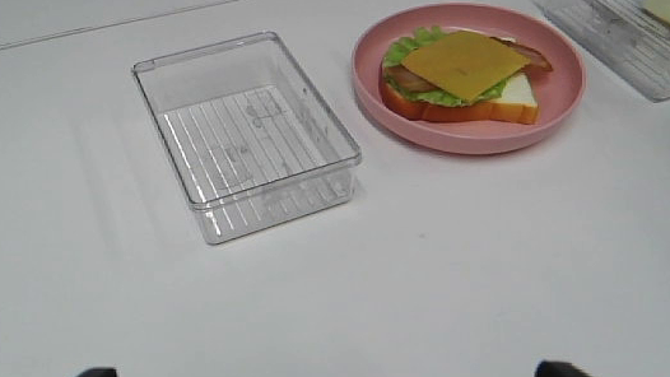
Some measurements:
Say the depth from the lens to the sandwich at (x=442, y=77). 21.8 inches
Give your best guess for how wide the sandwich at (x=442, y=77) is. 5.2 inches
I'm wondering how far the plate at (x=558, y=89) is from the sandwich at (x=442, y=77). 4.3 inches
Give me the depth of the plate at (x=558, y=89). 22.5 inches
